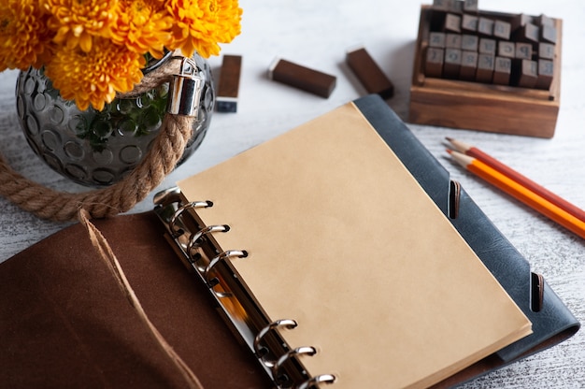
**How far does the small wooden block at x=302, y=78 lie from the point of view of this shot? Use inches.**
31 in.

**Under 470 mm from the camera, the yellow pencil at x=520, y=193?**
No

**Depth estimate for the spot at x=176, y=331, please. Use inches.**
25 in or so.

